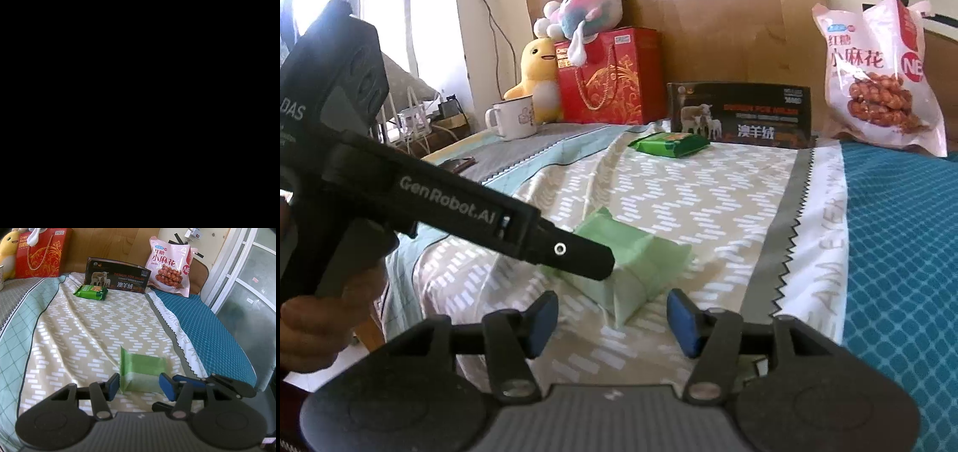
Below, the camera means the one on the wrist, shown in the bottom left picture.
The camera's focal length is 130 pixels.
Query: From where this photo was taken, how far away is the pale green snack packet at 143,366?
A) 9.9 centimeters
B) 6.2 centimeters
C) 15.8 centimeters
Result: C)
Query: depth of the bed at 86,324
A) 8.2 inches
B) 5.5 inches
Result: A)
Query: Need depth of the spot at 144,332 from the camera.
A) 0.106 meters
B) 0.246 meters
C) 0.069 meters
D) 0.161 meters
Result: B)
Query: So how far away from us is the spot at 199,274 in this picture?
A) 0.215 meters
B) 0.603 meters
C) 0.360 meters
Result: B)
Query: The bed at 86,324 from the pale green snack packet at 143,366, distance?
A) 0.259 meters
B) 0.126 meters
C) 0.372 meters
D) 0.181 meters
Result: B)
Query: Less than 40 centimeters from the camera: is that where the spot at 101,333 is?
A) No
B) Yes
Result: B)
